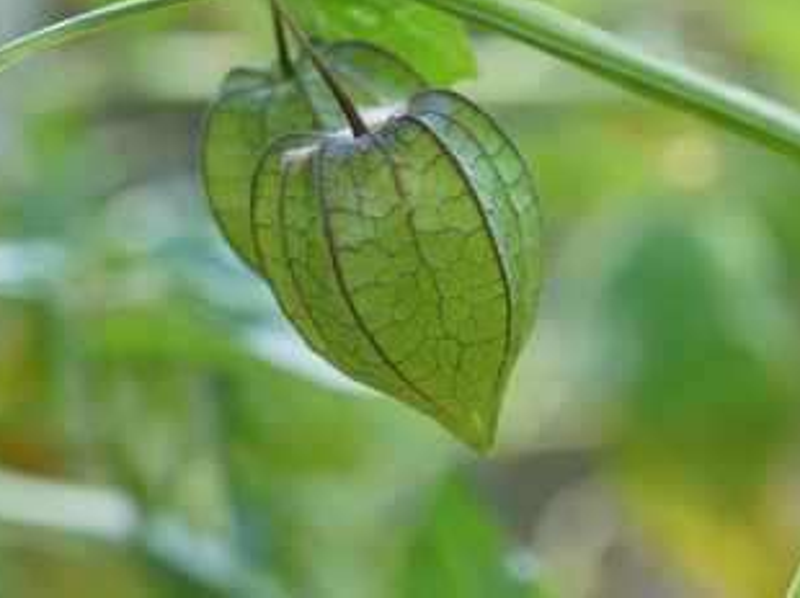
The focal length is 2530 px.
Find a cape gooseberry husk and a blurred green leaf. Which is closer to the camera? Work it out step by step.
Cape gooseberry husk: pixel (406, 253), depth: about 21.9 cm
Blurred green leaf: pixel (372, 3), depth: about 24.7 cm
Comparison: 21.9 < 24.7
Closer: cape gooseberry husk
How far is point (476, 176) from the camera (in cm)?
22.2
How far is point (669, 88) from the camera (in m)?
0.22
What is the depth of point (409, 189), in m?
0.22
